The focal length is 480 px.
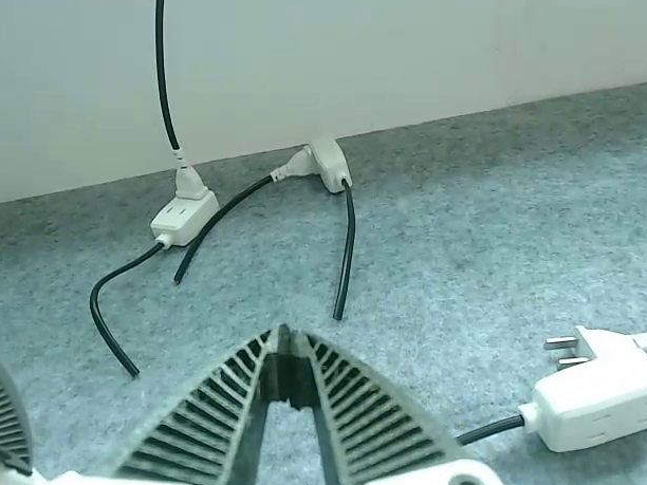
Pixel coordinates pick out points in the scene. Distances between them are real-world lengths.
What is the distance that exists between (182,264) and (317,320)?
112mm

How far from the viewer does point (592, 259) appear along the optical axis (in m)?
0.275

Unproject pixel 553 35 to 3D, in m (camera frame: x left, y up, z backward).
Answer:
(-0.199, 0.179, -0.410)

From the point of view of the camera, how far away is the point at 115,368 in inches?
10.56

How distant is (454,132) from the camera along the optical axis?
1.381 feet

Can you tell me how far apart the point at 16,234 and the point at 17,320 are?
116 mm

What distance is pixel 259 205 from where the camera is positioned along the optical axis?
376mm

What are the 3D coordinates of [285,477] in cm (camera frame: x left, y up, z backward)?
(1.6, -10.0, -20.4)

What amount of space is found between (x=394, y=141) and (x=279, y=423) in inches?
11.05

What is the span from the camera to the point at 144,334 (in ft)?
0.937

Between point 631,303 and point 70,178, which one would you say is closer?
point 631,303

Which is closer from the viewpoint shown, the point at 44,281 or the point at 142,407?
the point at 142,407

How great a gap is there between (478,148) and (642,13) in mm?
190

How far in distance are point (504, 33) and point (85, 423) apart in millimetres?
417

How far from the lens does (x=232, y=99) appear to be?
41.7 cm

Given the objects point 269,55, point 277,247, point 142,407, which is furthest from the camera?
point 269,55

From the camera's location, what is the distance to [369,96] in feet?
1.402

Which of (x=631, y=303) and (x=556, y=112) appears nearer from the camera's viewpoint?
(x=631, y=303)

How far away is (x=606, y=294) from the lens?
25.3 cm

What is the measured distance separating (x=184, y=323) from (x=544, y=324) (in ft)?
0.662

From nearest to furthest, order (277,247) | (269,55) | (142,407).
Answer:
(142,407)
(277,247)
(269,55)

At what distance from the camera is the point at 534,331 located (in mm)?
242

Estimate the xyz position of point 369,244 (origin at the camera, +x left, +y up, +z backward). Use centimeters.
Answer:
(-3.1, -0.1, -31.7)
